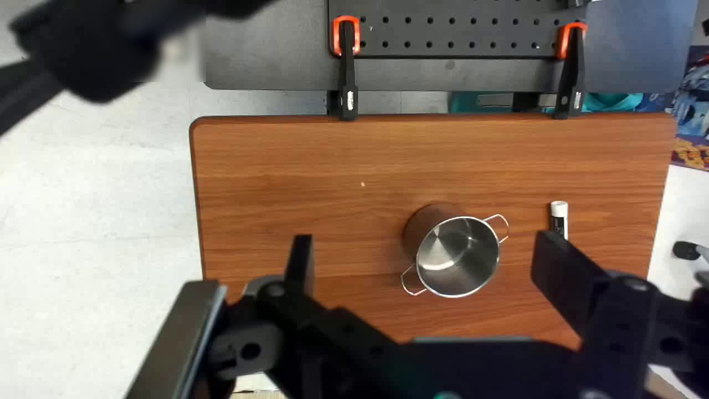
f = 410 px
From the viewpoint of this photo, the marker at (559, 217) is 51.5cm away.
Comparing the pot at (419, 228) and the spot at (175, 213), the smaller distance from the camera belongs to the pot at (419, 228).
From the viewpoint of this photo, the spot at (608, 30) is 49.2cm away.
